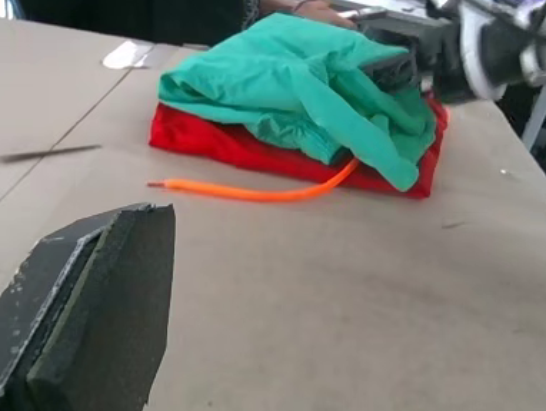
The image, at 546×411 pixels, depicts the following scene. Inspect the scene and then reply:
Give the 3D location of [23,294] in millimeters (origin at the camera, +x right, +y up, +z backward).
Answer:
(-29, -10, -67)

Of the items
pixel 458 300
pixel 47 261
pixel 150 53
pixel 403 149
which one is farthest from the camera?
pixel 150 53

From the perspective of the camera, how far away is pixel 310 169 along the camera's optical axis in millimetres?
409

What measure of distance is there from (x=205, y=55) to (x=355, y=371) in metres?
0.28

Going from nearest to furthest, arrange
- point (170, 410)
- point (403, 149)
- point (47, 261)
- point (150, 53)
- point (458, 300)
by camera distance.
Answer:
point (47, 261) → point (170, 410) → point (458, 300) → point (403, 149) → point (150, 53)

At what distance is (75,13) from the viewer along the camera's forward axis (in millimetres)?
895

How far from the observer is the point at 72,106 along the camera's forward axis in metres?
0.49

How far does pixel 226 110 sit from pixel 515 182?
0.789 ft

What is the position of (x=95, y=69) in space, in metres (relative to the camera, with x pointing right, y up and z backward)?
(-0.180, 0.138, -0.577)

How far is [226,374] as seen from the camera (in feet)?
0.81

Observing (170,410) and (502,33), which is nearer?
(170,410)

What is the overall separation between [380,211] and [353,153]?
0.160ft

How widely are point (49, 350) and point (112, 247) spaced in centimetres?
1.7

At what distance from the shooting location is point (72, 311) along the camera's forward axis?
0.214ft

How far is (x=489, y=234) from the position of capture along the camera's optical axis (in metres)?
0.38

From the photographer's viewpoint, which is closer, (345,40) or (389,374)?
(389,374)

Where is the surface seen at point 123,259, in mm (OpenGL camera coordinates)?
(-20, -7, -75)

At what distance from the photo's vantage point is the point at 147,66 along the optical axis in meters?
0.61

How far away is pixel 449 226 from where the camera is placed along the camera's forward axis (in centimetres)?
37.8

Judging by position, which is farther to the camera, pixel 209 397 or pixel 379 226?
pixel 379 226

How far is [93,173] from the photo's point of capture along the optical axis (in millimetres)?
389

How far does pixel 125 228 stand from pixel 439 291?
0.27 meters

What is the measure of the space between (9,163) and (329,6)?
2.811 feet
